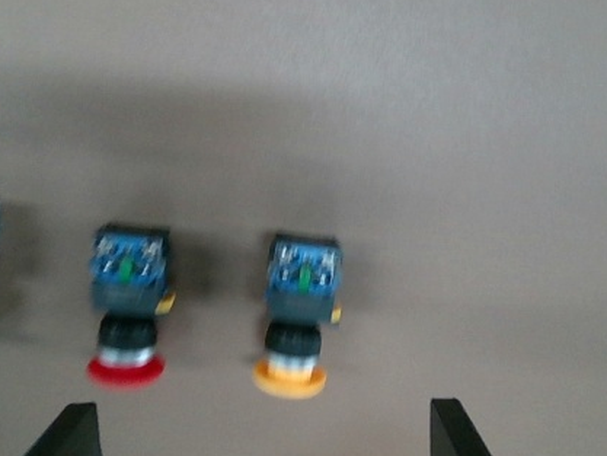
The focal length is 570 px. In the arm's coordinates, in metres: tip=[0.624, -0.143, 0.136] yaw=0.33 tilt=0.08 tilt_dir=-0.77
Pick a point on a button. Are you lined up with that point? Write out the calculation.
Button: at (302, 319)
Spot straight below the gripper: (268, 280)
Error right in the picture ~ 0.016 m
Error up in the picture ~ -0.020 m
Picture right, in the arm's axes = (cos(yaw), sin(yaw)) = (cos(0.33), sin(0.33)) = (0.946, 0.324)
Picture up, in the arm's axes = (-sin(yaw), cos(yaw)) = (-0.324, 0.946)
Move = error right * picture right + error up * picture up = 0.016 * (0.946, 0.324) + (-0.020) * (-0.324, 0.946) = (0.022, -0.014) m
Goal = tip + move = (0.624, -0.143) + (0.022, -0.014) = (0.646, -0.157) m
Length of the move = sqrt(0.022**2 + (-0.014)**2) = 0.026 m
Lined up (within 0.02 m)? 0.026 >= 0.02, so no
